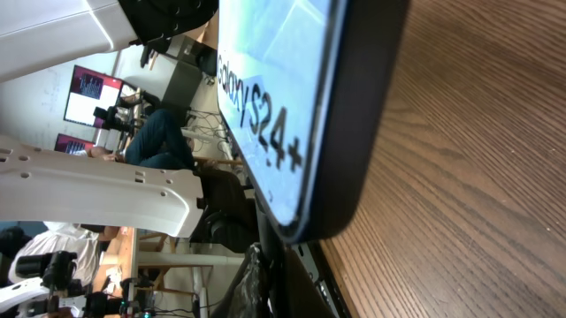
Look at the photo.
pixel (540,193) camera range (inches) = 8.4
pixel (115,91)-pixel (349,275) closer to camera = pixel (349,275)
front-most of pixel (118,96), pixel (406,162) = pixel (406,162)
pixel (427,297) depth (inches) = 10.3
